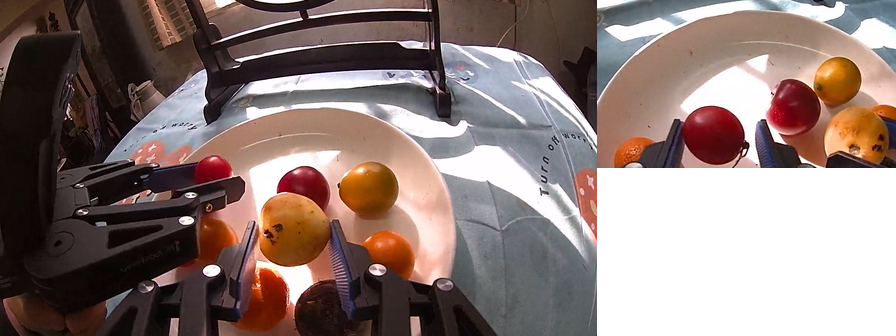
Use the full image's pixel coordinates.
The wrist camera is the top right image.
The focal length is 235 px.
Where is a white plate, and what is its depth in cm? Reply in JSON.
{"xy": [657, 67], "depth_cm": 19.0}
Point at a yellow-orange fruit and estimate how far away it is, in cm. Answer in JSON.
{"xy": [837, 80], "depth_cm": 15.8}
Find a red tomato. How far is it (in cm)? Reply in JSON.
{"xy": [713, 135], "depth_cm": 10.3}
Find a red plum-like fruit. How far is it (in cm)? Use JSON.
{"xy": [792, 107], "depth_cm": 14.6}
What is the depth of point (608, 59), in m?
0.208
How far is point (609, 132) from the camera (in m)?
0.147
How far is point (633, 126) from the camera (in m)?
0.164
